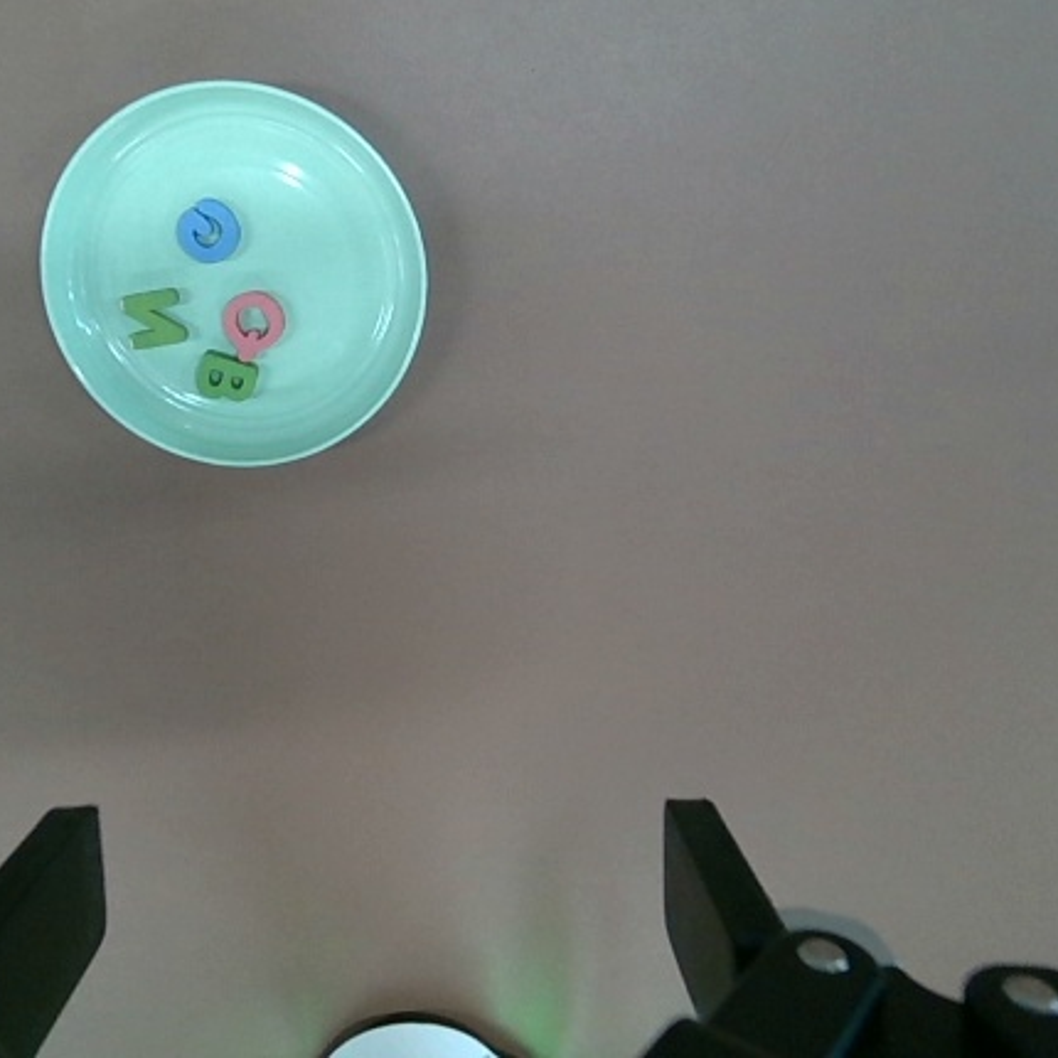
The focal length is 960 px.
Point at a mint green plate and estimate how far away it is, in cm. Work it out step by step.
Position in the image: (328, 222)
Edges: (43, 273), (424, 273)
Apparent span = 424 − 43 = 381 px
Actual span ≈ 19.6 cm
Depth = focal length × actual span / apparent span = 960 × 19.6 / 381 = 49.4 cm
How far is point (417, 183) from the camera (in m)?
0.50
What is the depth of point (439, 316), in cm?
52.6
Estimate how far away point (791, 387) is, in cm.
54.7
